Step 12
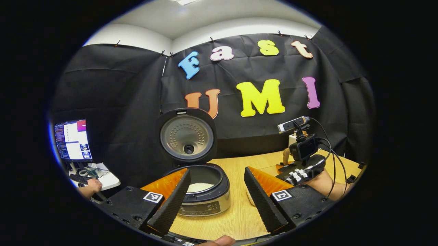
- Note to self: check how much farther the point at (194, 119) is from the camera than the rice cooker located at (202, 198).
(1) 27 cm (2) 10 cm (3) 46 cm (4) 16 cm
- (4) 16 cm
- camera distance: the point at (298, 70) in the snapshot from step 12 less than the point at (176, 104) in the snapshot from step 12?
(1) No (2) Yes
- (2) Yes
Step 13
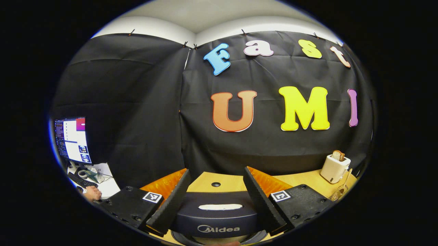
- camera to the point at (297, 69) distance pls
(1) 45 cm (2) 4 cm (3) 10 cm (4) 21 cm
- (1) 45 cm
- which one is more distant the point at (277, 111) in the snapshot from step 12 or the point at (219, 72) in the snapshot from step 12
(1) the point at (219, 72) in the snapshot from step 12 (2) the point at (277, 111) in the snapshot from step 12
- (1) the point at (219, 72) in the snapshot from step 12
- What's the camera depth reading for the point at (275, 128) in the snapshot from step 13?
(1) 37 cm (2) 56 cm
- (2) 56 cm
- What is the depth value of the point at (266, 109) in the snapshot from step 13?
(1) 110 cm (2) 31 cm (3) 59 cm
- (3) 59 cm
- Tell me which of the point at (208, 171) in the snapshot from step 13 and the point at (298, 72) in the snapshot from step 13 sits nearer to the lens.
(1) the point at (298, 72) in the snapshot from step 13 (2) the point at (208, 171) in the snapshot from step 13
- (1) the point at (298, 72) in the snapshot from step 13
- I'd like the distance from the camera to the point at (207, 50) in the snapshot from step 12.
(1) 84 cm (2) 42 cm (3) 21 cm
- (1) 84 cm
